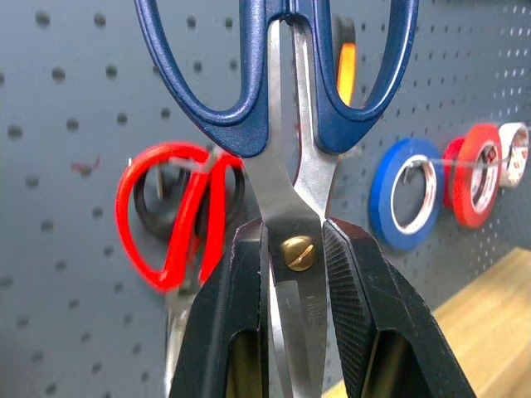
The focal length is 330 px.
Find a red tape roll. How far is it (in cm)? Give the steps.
Pixel: (474, 186)
Edges: (468, 226), (485, 124)
Size in the image = √((485 - 468)² + (226 - 124)²) = 103 px
Real size ≈ 12.0 cm
Distance = focal length · real size / size in the image = 330 · 12.0 / 103 = 38.4 cm
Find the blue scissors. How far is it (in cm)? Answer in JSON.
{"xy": [247, 128], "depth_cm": 8.5}
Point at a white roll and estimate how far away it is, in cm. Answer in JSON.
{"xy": [513, 133], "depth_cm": 40.3}
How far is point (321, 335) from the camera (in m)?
0.11
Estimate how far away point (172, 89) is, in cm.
7.8
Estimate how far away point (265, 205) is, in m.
0.10
